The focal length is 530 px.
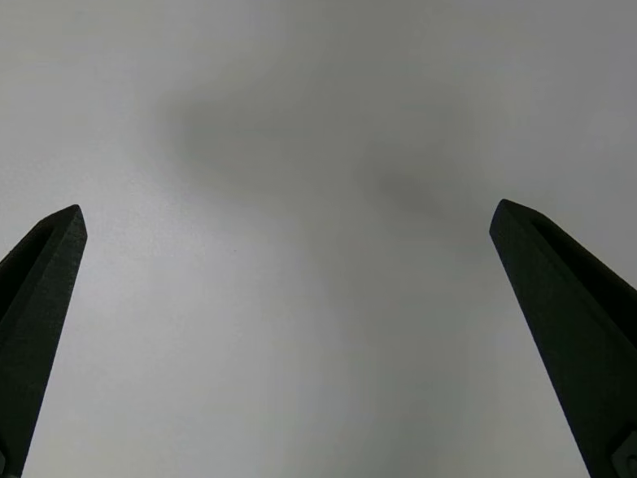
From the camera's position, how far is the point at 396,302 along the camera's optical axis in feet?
0.862

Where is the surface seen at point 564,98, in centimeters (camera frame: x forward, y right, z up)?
(26.1, 11.2, 6.5)

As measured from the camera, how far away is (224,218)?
0.237 m

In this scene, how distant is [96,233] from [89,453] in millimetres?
110

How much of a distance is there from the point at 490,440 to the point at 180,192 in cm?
20.5

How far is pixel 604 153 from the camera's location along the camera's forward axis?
10.68 inches

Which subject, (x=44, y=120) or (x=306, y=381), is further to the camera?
(x=306, y=381)

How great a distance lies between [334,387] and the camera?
26.5 cm

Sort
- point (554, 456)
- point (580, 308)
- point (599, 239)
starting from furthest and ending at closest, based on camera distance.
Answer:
point (554, 456), point (599, 239), point (580, 308)

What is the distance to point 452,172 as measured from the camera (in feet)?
0.841

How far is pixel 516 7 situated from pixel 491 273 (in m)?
0.121

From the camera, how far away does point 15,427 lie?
0.081 m

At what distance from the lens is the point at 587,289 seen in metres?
0.101

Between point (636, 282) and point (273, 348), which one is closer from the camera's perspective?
point (273, 348)

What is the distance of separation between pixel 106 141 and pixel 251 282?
91 millimetres

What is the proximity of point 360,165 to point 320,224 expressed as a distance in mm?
32

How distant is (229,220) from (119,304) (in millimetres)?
64

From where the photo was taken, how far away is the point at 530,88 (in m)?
0.257

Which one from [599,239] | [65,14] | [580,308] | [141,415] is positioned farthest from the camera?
[599,239]

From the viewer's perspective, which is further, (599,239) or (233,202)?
(599,239)

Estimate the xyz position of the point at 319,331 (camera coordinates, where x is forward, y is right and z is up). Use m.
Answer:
(0.257, -0.001, -0.045)

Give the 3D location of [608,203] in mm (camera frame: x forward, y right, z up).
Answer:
(277, 139, 17)

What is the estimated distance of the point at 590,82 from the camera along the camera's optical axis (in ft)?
0.862
